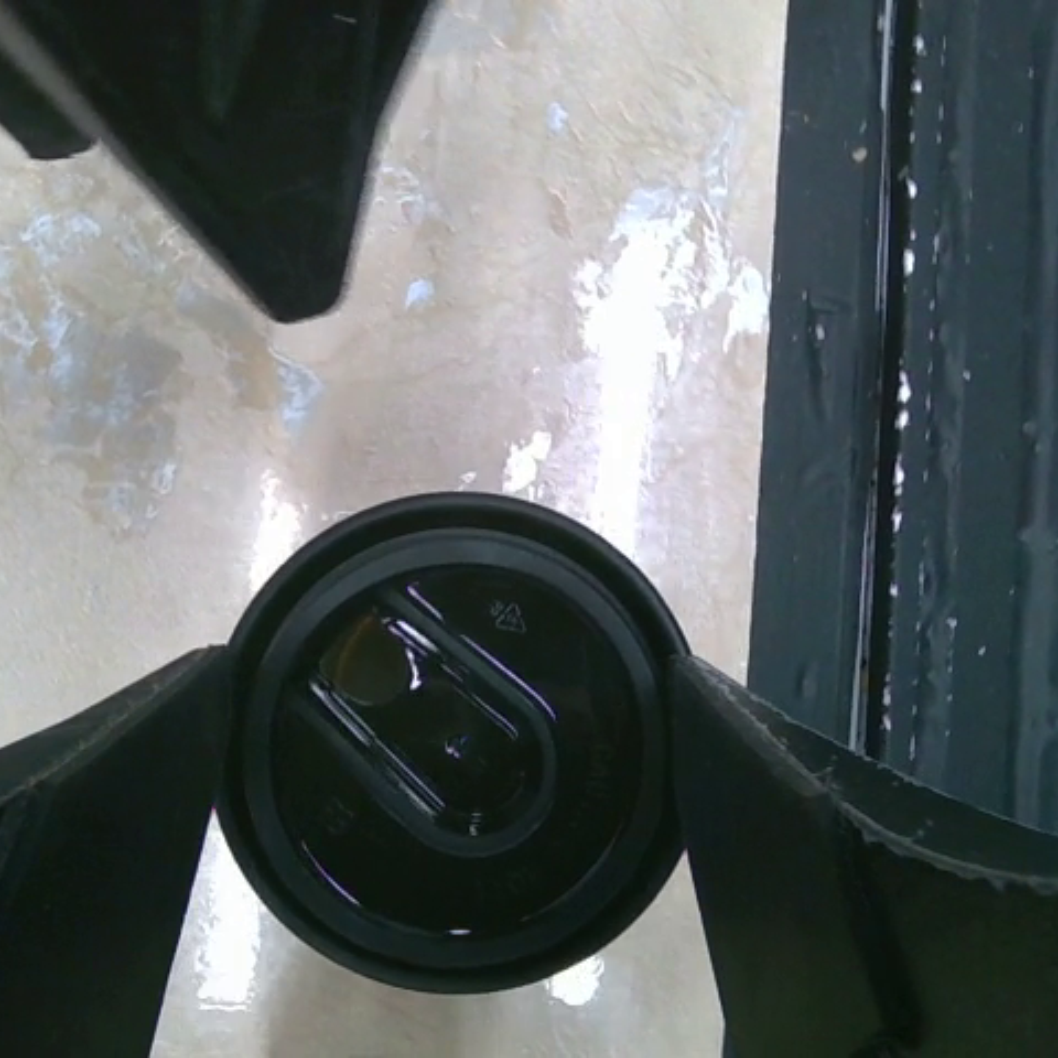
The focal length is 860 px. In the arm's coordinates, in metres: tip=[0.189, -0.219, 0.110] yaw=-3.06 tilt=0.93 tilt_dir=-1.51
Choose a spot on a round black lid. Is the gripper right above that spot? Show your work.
Round black lid: at (455, 739)
Where the gripper would land: (447, 677)
Gap right in the image: about 0.002 m
Gap up in the image: about -0.010 m
Image right, in the arm's axes = (cos(yaw), sin(yaw)) = (cos(-3.06), sin(-3.06)) = (-0.997, -0.082)
Image up, in the arm's axes = (-sin(yaw), cos(yaw)) = (0.082, -0.997)
Move = gap right * image right + gap up * image up = 0.002 * (-0.997, -0.082) + (-0.010) * (0.082, -0.997) = (-0.003, 0.010) m
Goal = tip + move = (0.189, -0.219) + (-0.003, 0.010) = (0.186, -0.209) m
Distance to move = sqrt((-0.003)^2 + 0.010^2) = 0.010 m
Lined up (within 0.02 m)? 0.010 < 0.02, so yes
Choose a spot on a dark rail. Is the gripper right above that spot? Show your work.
Dark rail: at (966, 441)
Where the gripper would land: (447, 677)
Gap right in the image: about 0.160 m
Gap up in the image: about 0.064 m
Image right, in the arm's axes = (cos(yaw), sin(yaw)) = (cos(-3.06), sin(-3.06)) = (-0.997, -0.082)
Image up, in the arm's axes = (-sin(yaw), cos(yaw)) = (0.082, -0.997)
Move = gap right * image right + gap up * image up = 0.160 * (-0.997, -0.082) + 0.064 * (0.082, -0.997) = (-0.154, -0.077) m
Goal = tip + move = (0.189, -0.219) + (-0.154, -0.077) = (0.035, -0.296) m
Distance to move = sqrt((-0.154)^2 + (-0.077)^2) = 0.172 m
Lined up (within 0.02 m)? 0.172 >= 0.02, so no
